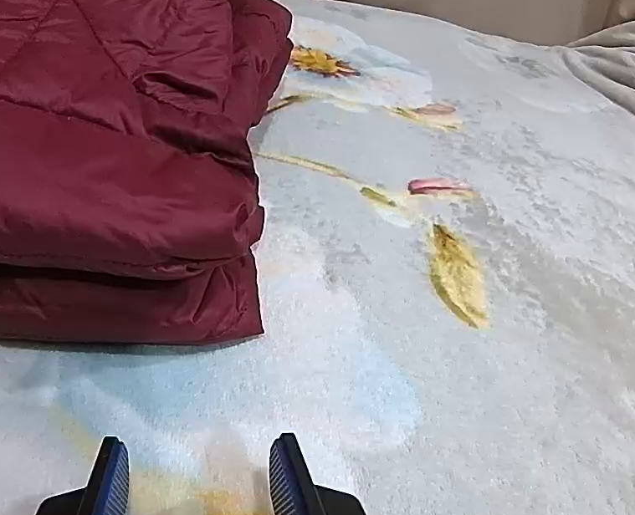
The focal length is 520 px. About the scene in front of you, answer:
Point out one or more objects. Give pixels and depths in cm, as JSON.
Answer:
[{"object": "jacket", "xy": [12, 165], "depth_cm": 12.8}, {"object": "blanket", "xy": [530, 349], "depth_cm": 20.3}]

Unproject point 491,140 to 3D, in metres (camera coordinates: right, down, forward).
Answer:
(0.125, -0.084, 0.346)

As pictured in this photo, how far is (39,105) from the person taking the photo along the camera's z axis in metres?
0.14

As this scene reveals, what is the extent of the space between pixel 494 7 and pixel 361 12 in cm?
18.7

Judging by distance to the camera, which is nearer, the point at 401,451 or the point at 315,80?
the point at 401,451

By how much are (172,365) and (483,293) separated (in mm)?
140

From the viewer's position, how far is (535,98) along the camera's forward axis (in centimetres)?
42.1

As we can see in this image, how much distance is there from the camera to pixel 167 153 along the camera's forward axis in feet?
0.50

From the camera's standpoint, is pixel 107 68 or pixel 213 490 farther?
pixel 107 68

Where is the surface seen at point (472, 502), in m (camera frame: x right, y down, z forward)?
(0.052, 0.073, 0.144)

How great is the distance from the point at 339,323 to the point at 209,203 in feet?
0.25

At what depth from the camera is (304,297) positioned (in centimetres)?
20.1

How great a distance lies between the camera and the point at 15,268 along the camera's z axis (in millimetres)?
138

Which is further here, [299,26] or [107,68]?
[299,26]

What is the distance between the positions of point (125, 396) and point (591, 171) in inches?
13.91

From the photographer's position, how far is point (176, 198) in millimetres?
140

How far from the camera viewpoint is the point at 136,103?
0.530ft

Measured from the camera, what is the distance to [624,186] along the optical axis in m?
0.35
